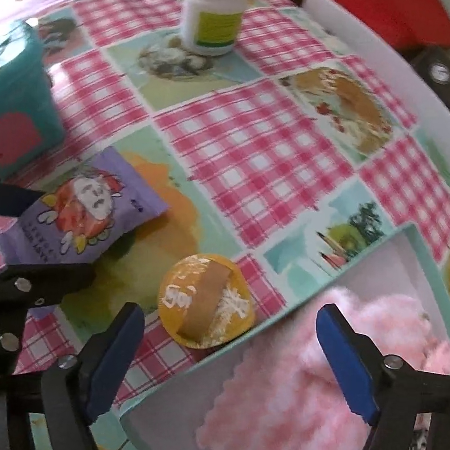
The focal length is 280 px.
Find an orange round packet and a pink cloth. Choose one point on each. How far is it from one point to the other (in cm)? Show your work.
Orange round packet: at (235, 314), depth ≈ 14.0 cm
Pink cloth: at (281, 417), depth ≈ 12.3 cm
Offset across the image ≈ 6.3 cm
Depth offset = 14.0 − 12.3 = 1.7 cm
Distance = √(offset across the image² + depth offset²) = √(6.3² + 1.7²) = 6.5 cm
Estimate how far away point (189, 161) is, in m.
0.18
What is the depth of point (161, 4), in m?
0.25
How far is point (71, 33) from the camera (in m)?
0.20
